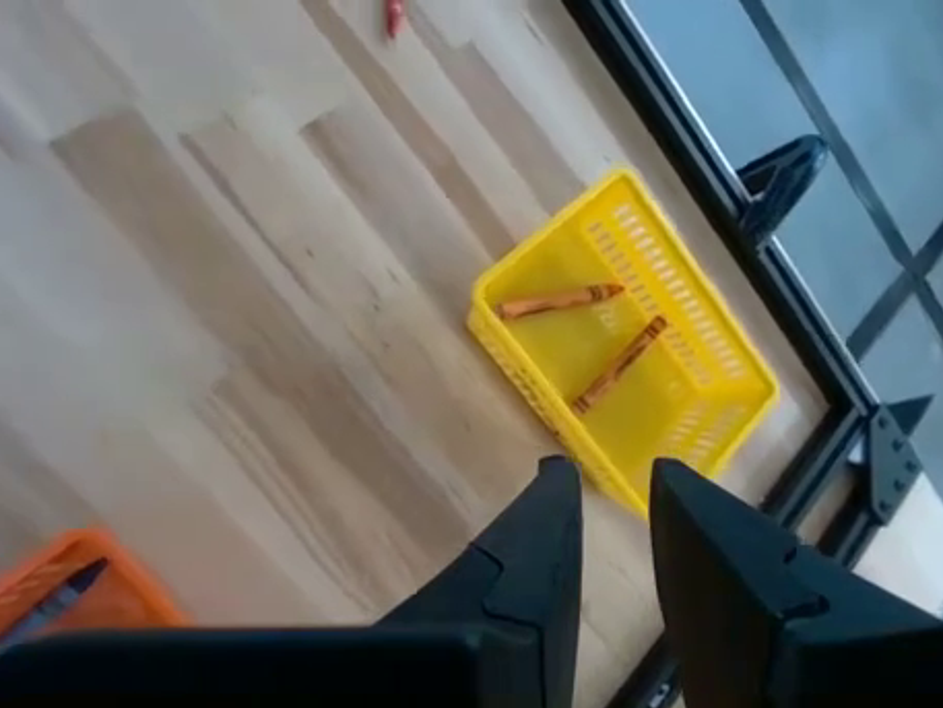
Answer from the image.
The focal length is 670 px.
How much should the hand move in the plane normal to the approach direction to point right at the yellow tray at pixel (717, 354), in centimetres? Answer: 7.7 cm right and 6.9 cm down
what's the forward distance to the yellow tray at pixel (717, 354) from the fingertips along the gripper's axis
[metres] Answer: 0.263 m
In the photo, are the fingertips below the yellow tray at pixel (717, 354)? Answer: yes
